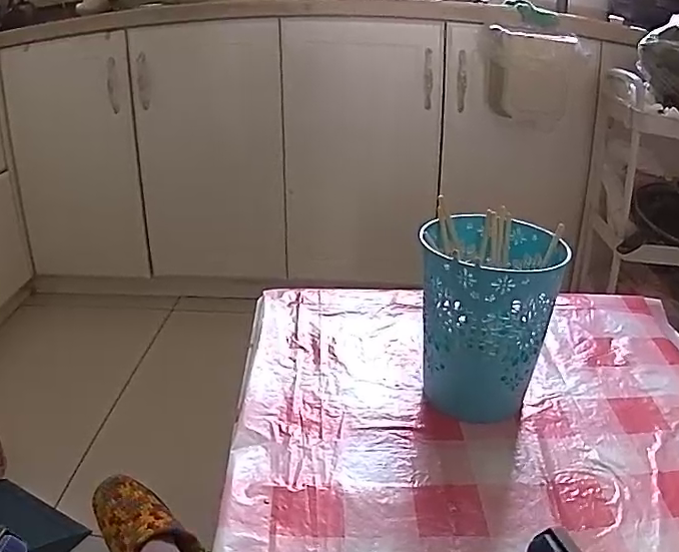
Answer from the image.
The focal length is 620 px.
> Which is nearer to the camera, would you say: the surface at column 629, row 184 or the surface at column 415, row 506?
The surface at column 415, row 506
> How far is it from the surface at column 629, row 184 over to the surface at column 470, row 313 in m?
0.879 metres
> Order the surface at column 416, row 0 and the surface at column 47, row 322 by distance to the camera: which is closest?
The surface at column 416, row 0
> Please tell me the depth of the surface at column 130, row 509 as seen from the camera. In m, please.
0.815 metres
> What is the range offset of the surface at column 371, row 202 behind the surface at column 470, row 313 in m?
0.997 metres
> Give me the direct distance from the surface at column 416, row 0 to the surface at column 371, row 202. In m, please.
0.501 metres
